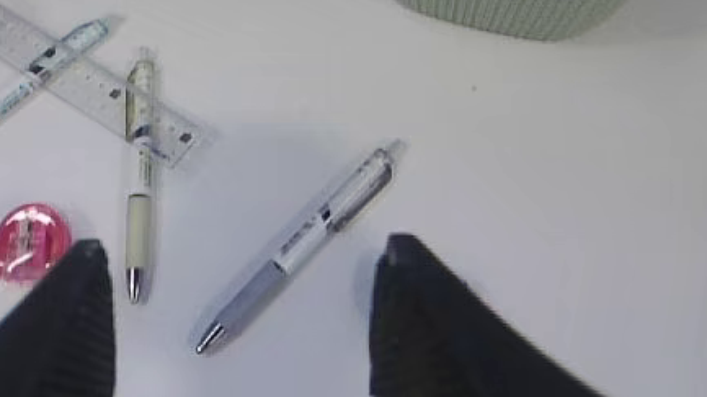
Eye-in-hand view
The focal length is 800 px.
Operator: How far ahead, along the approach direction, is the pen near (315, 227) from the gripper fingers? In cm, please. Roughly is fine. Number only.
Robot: 23
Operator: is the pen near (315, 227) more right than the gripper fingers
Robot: Yep.
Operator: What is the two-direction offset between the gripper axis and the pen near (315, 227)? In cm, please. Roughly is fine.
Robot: right 4; down 15
